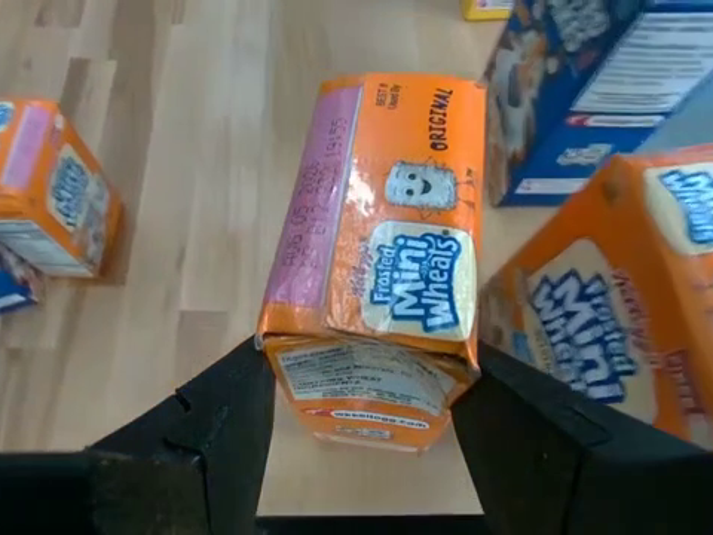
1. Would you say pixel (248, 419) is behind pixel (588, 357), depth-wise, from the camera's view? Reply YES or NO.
NO.
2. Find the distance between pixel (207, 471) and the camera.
2.4 inches from the camera.
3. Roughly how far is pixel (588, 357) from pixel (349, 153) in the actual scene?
The distance is about 3.5 inches.
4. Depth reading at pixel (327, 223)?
3.8 inches from the camera.
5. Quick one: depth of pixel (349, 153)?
4.1 inches.
